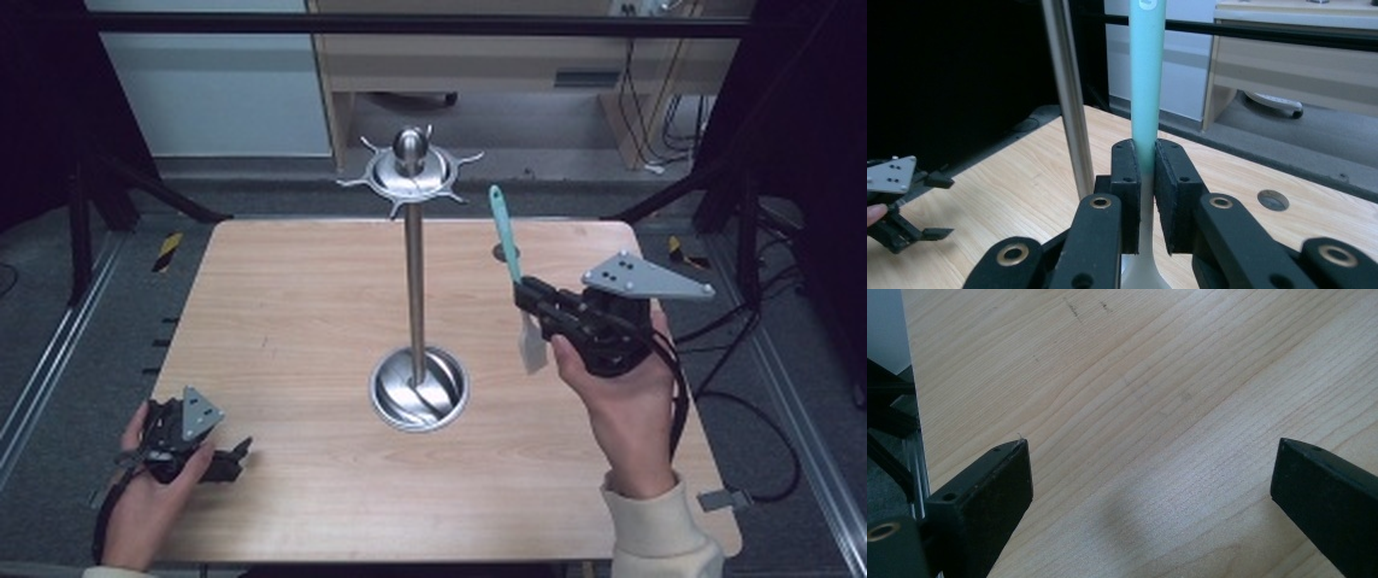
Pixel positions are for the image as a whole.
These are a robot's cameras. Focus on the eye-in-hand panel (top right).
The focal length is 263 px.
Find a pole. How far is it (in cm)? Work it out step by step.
Pixel: (1069, 95)
Opposite edges: (1059, 100), (1082, 95)
Span in the image = sqrt((1082 - 1059)^2 + (100 - 95)^2) = 24 px
Real span ≈ 1.8 cm
Distance = focal length * real span / span in the image = 263 * 1.8 / 24 = 19.7 cm
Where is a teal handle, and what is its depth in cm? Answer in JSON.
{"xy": [1147, 73], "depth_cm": 8.5}
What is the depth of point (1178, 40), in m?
1.505
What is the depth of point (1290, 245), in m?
0.381
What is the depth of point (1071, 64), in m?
0.185
